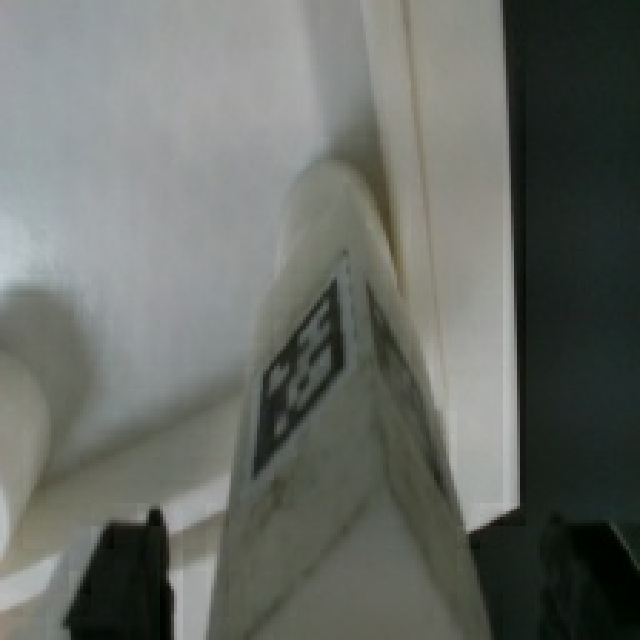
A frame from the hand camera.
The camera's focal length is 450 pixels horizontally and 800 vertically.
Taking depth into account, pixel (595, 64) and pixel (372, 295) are 9.5 cm apart.
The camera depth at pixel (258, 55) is 12.4 cm.
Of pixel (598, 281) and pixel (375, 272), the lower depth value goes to pixel (375, 272).
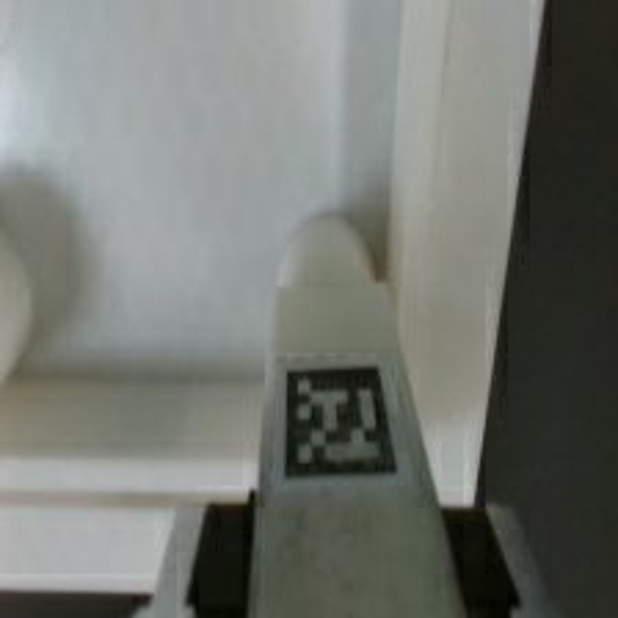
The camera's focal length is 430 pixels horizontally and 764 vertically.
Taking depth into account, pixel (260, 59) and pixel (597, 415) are 13.9 cm apart.
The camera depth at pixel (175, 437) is 13.7 cm.
